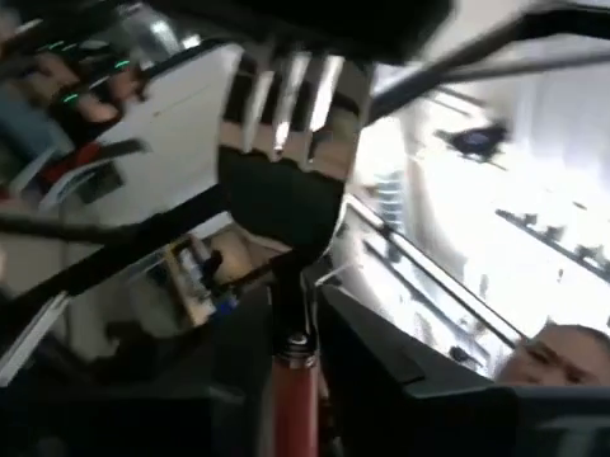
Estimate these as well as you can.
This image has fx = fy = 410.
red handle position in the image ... column 289, row 394
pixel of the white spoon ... not in this picture
